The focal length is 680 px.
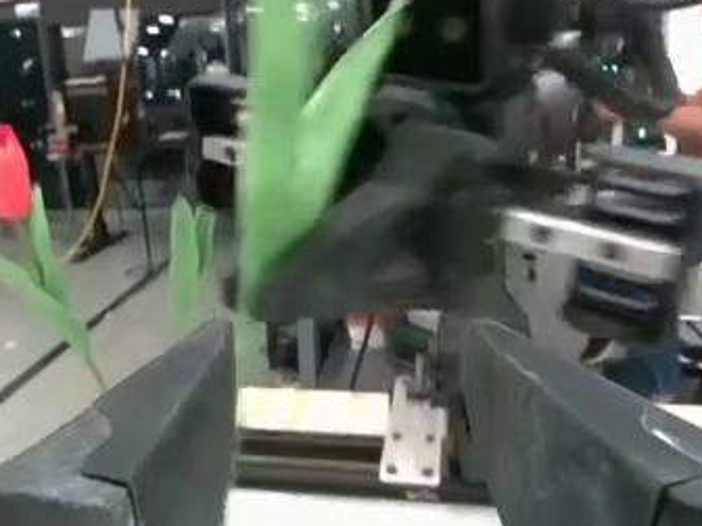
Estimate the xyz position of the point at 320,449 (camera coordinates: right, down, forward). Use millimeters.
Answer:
(-30, 171, 627)

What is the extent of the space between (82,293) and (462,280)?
388.7cm

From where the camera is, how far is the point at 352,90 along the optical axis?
19.1 centimetres

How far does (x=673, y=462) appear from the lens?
0.215 feet

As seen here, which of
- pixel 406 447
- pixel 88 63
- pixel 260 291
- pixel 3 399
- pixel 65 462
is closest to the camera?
pixel 65 462

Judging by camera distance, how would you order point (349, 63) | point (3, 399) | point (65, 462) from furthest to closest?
point (3, 399) > point (349, 63) > point (65, 462)

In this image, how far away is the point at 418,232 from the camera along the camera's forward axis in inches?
8.21

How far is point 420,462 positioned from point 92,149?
4295mm

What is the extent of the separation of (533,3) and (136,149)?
14.709ft

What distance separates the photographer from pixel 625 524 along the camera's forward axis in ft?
0.221

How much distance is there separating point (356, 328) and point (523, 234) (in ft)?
7.271

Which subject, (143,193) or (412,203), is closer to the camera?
(412,203)

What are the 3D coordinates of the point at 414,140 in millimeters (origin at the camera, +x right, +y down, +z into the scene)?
(19, -37, 207)

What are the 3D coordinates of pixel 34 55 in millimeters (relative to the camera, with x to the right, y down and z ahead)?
(-2334, -1533, 4712)

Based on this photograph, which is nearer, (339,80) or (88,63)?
(339,80)

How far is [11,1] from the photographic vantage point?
4.622 metres

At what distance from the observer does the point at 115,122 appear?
14.134 ft

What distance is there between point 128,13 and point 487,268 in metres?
4.745

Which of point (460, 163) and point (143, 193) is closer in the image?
point (460, 163)

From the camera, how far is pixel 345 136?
0.629 feet

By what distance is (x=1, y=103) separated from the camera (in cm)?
482.6

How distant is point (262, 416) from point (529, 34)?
22.03 inches

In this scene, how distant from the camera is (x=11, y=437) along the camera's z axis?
2301 mm
